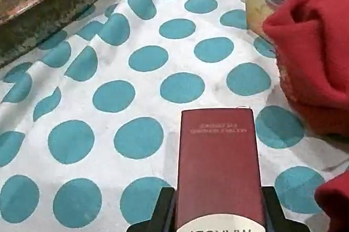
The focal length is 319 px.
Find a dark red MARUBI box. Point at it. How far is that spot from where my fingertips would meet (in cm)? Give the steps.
Where the fingertips would meet: pixel (219, 205), depth ≈ 12.9 cm
Dark red MARUBI box: pixel (219, 179), depth ≈ 10.6 cm
Forward = object depth - fingertip depth = 10.6 - 12.9 = -2.3 cm
Right of the fingertips ≈ 0.0 cm
Down from the fingertips ≈ -1.6 cm
Distance = √(forward² + right² + down²) = √((-2.3)² + 0.0² + (-1.6)²) = 2.8 cm
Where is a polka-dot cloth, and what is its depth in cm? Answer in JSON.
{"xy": [36, 138], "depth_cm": 14.8}
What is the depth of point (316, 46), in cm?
10.9
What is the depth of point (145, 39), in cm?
20.3
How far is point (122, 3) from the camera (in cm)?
20.6
